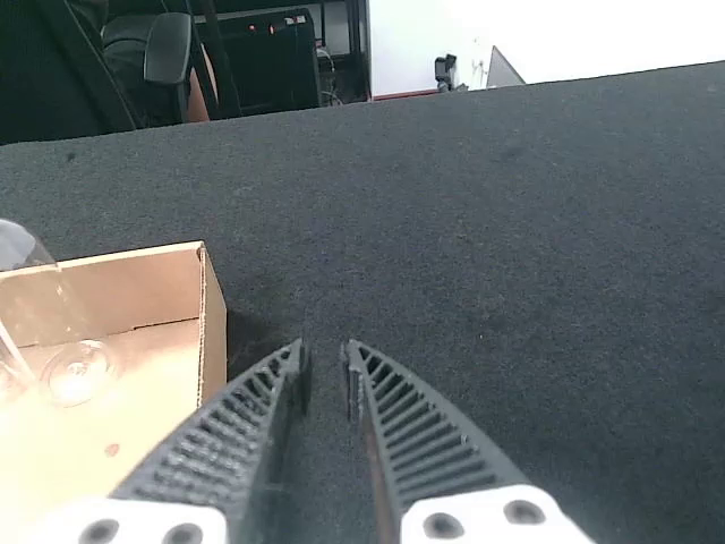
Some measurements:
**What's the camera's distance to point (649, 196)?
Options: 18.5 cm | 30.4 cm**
30.4 cm

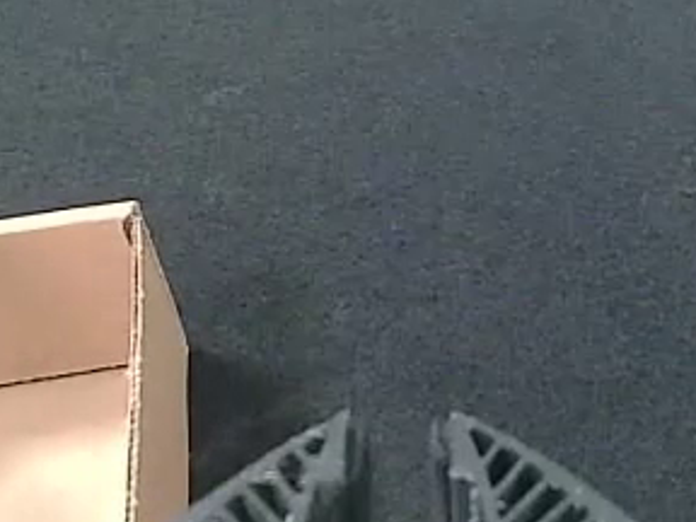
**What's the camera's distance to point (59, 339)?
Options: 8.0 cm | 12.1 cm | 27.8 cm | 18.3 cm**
27.8 cm

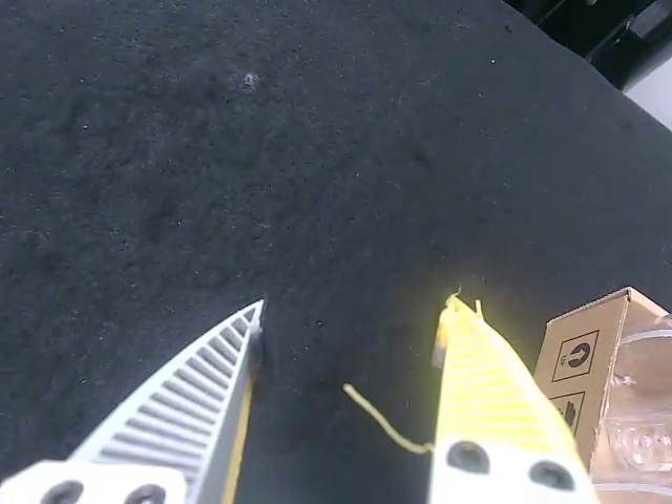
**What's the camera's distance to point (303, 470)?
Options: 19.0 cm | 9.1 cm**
19.0 cm

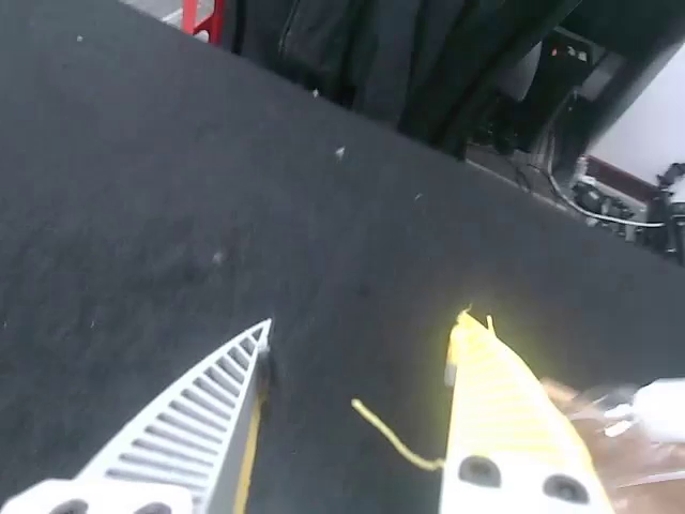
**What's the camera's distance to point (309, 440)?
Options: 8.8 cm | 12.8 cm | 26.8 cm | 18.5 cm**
26.8 cm

